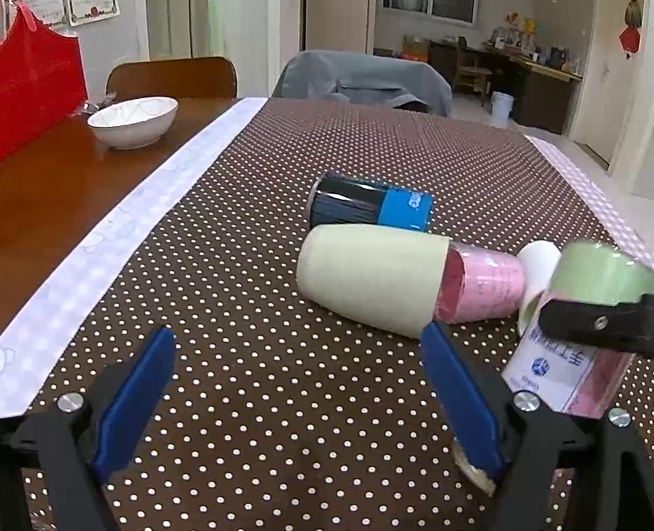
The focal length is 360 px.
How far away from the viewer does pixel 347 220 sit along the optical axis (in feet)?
1.04

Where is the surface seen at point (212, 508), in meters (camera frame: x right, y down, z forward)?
(-0.059, 0.138, 0.163)

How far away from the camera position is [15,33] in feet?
1.35

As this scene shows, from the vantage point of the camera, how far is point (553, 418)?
0.227 ft

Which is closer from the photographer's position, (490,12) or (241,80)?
(241,80)

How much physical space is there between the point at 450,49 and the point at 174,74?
13.629ft

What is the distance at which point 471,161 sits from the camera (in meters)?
0.55

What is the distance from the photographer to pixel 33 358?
0.21 metres

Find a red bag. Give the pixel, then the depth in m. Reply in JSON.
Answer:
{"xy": [16, 95], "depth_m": 0.485}

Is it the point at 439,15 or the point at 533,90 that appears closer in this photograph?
the point at 533,90

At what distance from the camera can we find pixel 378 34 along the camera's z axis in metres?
4.07

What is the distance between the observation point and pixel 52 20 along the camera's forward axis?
662 mm

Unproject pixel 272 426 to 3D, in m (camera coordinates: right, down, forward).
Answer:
(-0.032, 0.100, 0.209)

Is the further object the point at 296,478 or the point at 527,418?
the point at 296,478

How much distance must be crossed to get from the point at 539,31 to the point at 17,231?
5258mm

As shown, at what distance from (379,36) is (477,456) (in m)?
5.08

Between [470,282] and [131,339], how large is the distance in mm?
253

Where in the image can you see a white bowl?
[134, 122]

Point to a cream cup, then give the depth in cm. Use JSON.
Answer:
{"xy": [370, 279], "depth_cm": 24.1}

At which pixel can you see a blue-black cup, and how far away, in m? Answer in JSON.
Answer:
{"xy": [370, 202], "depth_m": 0.312}

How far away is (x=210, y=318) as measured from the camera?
0.27 meters

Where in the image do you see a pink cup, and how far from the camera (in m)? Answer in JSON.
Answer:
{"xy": [488, 284], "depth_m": 0.252}
